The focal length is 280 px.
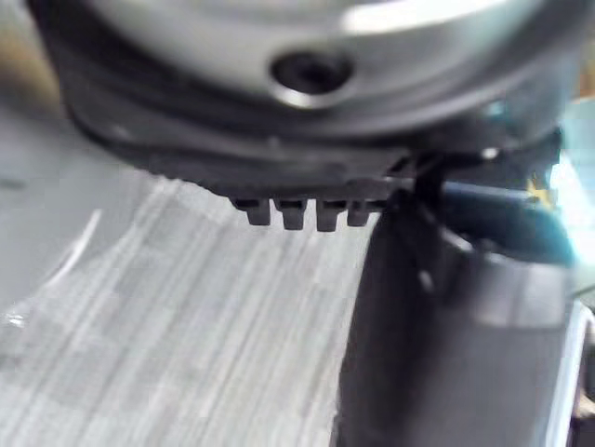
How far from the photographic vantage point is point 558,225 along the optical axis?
43 mm

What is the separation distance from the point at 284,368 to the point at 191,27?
96.9 cm

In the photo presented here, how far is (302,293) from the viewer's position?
90.6cm

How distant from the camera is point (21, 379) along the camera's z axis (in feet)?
1.756

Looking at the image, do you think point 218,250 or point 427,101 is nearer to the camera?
point 427,101

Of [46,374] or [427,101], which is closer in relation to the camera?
[427,101]

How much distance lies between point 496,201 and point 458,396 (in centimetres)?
3.3

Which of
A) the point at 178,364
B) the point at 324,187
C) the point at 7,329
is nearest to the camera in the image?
the point at 324,187

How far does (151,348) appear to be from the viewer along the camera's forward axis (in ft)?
2.179

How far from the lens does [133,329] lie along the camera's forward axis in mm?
640

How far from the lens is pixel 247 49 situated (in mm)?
40

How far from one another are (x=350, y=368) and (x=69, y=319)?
2.423 feet

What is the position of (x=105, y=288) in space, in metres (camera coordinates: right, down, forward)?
(-0.449, 0.108, 0.607)

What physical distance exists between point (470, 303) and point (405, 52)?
0.127 ft

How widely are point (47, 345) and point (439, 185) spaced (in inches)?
30.96

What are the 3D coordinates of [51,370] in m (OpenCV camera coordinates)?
(-0.533, 0.270, 0.561)

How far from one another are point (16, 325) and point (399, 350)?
30.57 inches

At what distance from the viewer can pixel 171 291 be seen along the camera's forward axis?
2.224 ft

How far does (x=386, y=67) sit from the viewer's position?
0.040 meters

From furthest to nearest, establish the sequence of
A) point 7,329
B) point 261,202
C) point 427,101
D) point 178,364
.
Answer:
point 178,364, point 7,329, point 261,202, point 427,101

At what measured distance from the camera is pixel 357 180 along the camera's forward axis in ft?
0.220

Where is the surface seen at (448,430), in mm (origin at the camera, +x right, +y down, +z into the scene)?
(23, 33, 47)
